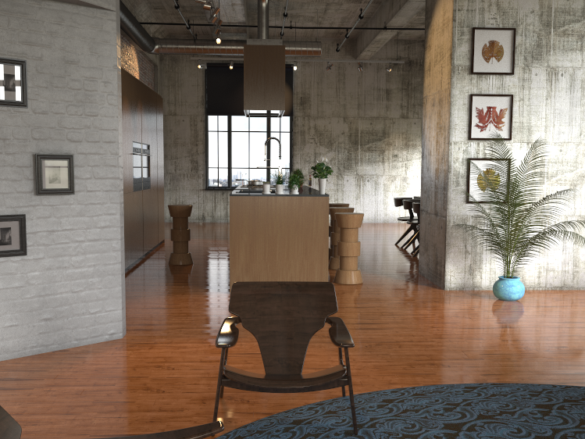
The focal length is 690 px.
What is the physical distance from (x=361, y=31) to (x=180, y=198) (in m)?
6.85

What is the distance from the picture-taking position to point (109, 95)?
20.4 feet

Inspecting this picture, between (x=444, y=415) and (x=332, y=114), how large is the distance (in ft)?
52.9

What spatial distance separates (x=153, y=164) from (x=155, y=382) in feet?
27.8

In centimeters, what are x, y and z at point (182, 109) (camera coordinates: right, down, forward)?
(-312, -310, 1975)

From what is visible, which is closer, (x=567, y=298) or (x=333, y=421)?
(x=333, y=421)

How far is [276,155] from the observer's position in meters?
20.0

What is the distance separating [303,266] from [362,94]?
39.8 ft

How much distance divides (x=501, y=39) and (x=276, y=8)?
27.5 ft

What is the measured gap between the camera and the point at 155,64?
62.3ft

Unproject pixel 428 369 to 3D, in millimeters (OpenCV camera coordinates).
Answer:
(1082, 1197, 5462)

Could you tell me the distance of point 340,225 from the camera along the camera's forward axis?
9500 millimetres

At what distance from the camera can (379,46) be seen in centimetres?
1766

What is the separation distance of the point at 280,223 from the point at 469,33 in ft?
11.1

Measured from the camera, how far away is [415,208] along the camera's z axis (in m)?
12.1

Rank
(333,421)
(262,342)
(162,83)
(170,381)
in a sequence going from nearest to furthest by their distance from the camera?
(333,421) → (262,342) → (170,381) → (162,83)

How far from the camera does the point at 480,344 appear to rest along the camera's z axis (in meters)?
6.25

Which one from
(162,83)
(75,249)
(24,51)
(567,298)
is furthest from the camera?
(162,83)

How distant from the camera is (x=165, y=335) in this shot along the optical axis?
655 centimetres

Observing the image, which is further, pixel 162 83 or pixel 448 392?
pixel 162 83

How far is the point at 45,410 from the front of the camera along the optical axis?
4.50 m

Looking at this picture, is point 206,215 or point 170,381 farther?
point 206,215

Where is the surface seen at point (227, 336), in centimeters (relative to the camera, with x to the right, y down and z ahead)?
(-41, 73, 431)
